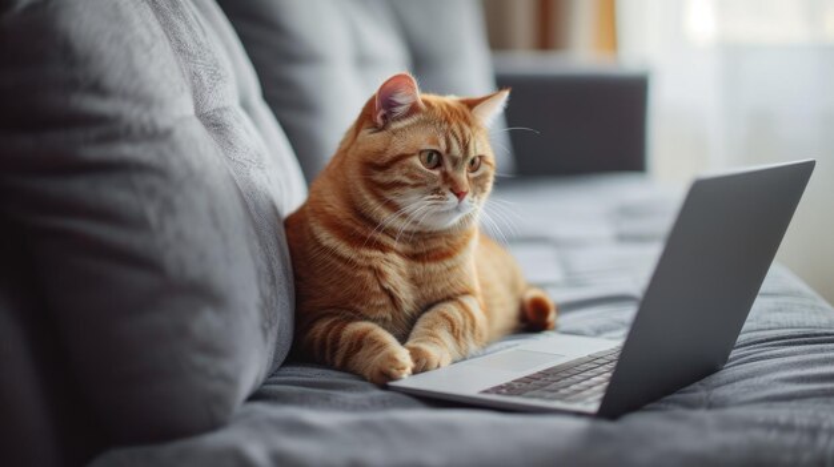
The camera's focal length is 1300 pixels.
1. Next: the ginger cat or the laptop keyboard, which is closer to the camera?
the laptop keyboard
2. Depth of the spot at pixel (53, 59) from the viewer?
97.7 centimeters
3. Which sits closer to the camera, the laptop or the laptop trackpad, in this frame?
the laptop
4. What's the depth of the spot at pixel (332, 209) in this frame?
125.0 centimeters
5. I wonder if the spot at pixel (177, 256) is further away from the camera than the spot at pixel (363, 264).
no
